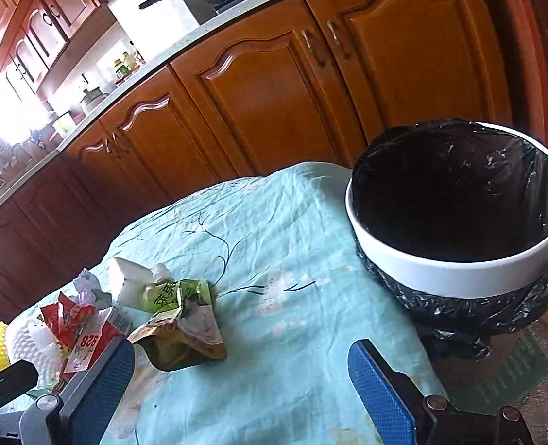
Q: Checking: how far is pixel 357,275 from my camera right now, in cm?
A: 21.4 centimetres.
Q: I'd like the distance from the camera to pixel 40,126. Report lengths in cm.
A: Depth: 149.7 centimetres.
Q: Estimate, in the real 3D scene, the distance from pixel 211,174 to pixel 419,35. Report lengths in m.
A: It's about 0.835 metres.
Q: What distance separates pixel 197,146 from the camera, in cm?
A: It's roughly 101.0 centimetres from the lens.
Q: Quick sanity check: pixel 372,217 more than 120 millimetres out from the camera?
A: Yes
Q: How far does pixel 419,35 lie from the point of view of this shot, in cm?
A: The camera is 56.3 centimetres from pixel 419,35.
